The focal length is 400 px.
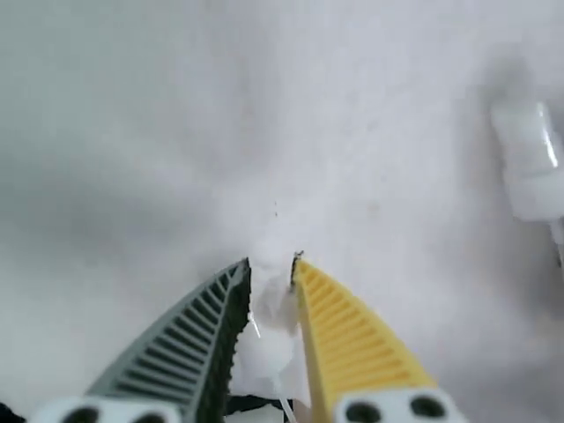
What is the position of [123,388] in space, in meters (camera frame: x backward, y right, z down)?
(-0.079, -0.032, 0.035)

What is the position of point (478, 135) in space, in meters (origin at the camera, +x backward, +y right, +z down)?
(-0.139, 0.068, -0.027)

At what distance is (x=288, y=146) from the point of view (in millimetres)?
141

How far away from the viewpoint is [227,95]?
0.437ft

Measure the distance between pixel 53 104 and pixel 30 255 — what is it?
0.064 meters

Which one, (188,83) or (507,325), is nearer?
(188,83)

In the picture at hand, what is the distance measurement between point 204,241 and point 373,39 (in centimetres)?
9.4

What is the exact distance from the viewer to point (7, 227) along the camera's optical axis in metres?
0.154

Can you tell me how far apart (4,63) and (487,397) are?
241mm

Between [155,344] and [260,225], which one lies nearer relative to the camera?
[155,344]

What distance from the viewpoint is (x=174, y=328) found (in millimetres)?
95

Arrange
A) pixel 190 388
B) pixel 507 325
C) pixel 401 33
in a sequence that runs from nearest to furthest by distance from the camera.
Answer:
pixel 190 388 → pixel 401 33 → pixel 507 325

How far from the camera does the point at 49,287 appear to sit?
0.167 m

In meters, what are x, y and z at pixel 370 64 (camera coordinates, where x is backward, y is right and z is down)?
(-0.129, 0.028, -0.048)

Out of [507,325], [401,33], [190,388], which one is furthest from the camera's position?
[507,325]

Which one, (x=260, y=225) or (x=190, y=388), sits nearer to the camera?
(x=190, y=388)

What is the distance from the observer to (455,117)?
137 mm

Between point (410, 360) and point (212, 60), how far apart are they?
0.342 ft

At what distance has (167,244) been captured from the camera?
15.8 centimetres

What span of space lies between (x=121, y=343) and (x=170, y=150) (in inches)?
3.76

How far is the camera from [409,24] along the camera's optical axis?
0.124 meters

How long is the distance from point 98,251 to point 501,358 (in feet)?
0.600

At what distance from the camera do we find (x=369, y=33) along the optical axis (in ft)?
0.411
